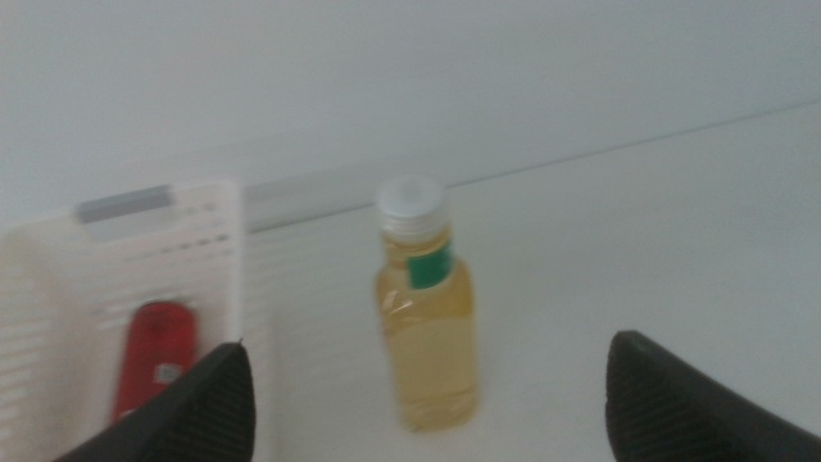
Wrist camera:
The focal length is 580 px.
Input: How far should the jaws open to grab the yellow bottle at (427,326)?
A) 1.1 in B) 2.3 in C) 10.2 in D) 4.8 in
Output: B
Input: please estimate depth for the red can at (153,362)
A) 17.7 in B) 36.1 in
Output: A
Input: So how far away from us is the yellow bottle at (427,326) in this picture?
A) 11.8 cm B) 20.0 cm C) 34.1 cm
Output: C
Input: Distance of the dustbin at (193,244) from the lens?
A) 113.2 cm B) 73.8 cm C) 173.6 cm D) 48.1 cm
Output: D
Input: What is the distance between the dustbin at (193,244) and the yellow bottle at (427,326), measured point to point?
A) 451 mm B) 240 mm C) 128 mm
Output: B
